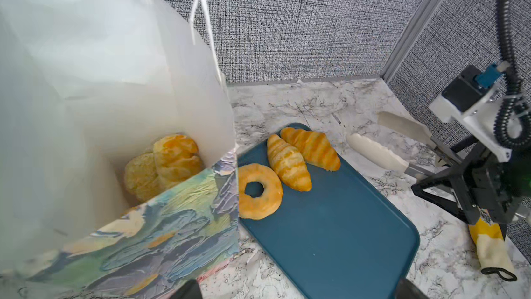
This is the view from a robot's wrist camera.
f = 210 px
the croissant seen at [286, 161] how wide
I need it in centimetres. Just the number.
6.1
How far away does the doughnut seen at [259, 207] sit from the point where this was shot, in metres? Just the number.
0.375
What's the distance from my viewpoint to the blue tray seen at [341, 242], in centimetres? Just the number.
40.7
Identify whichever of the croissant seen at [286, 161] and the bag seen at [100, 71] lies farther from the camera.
croissant
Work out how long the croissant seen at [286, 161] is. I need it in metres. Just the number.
0.135
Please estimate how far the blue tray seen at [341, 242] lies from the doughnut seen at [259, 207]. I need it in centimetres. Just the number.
16.9
